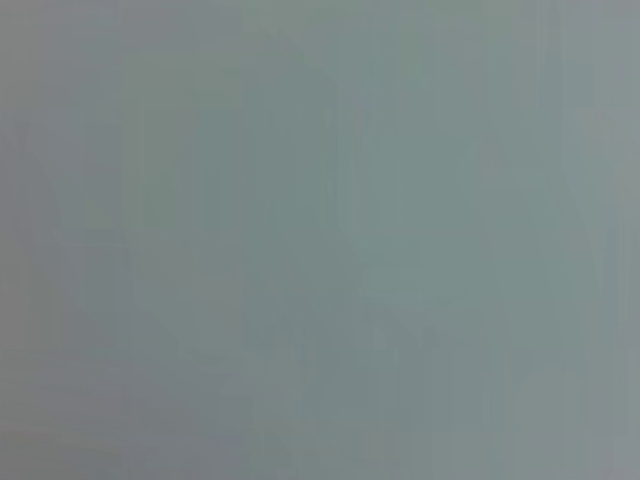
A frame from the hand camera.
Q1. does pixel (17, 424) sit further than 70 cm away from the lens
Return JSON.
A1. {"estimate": false}

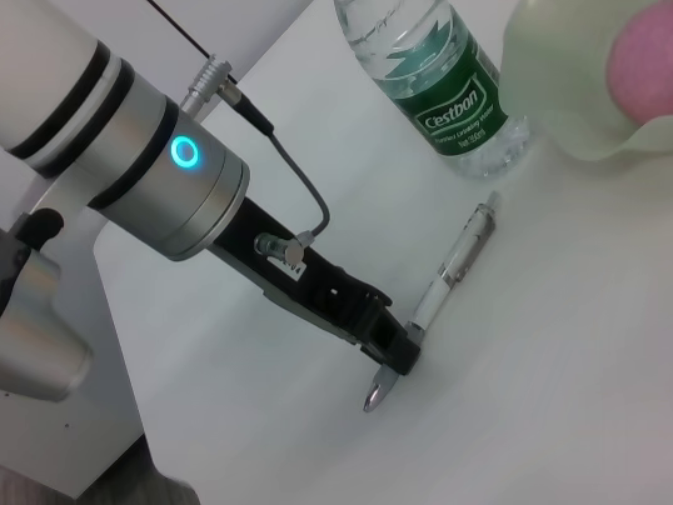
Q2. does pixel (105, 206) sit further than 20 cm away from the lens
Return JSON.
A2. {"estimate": true}

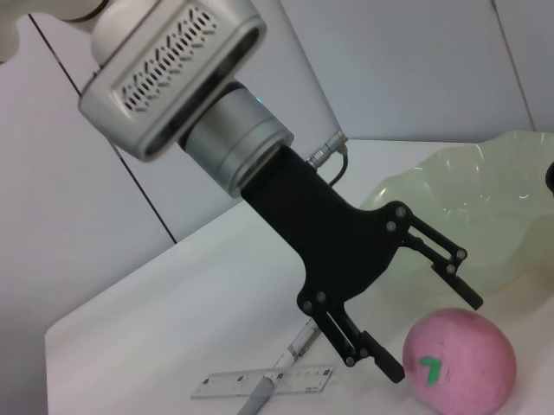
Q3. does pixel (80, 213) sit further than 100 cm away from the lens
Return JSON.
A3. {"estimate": false}

